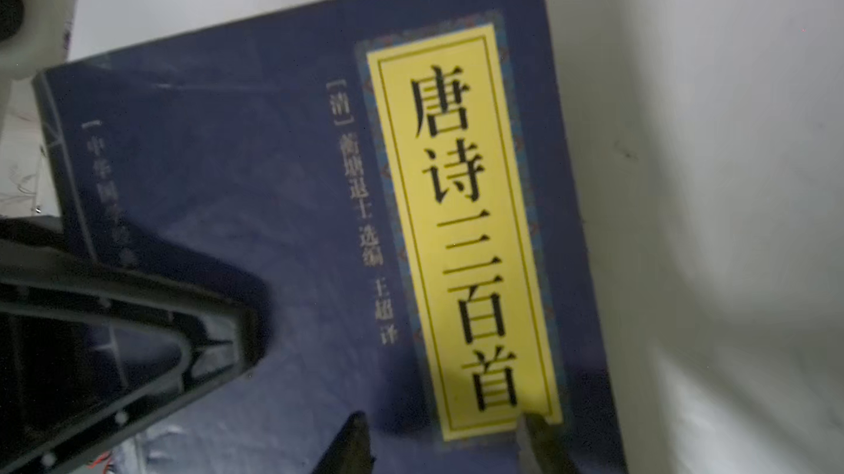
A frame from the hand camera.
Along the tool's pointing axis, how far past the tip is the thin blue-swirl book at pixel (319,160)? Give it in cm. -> 2.7
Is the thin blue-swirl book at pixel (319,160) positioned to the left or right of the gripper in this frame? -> left
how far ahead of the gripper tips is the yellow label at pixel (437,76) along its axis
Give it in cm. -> 3.1
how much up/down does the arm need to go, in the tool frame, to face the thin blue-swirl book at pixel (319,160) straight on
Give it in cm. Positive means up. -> 5.5
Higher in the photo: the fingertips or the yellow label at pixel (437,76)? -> the yellow label at pixel (437,76)
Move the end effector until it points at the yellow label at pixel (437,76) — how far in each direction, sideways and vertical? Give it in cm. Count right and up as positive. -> (0.0, 7.2)
